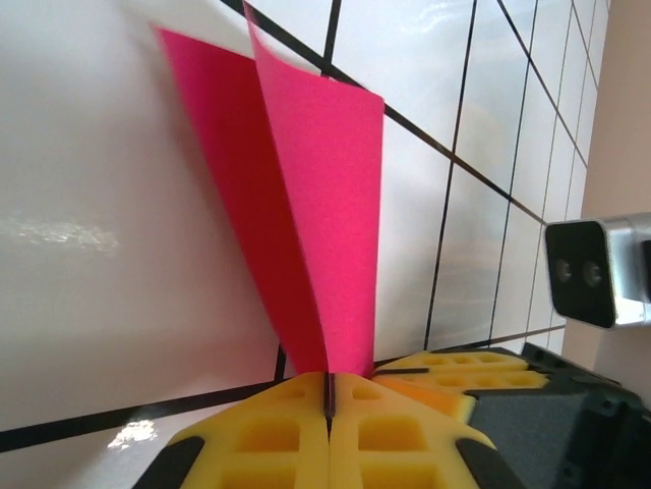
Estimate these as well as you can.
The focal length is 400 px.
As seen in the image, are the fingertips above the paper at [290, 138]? No.
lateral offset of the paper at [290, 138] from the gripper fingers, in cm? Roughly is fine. Left 1 cm.
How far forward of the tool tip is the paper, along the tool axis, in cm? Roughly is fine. Roughly 4 cm.
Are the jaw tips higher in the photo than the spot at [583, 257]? No.
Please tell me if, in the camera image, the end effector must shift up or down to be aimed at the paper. Up.
